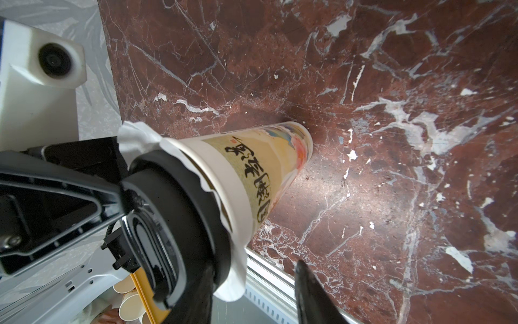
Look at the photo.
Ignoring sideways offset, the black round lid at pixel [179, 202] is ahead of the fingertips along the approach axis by 0.8 centimeters.
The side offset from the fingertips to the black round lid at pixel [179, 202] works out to 3.6 centimeters left.
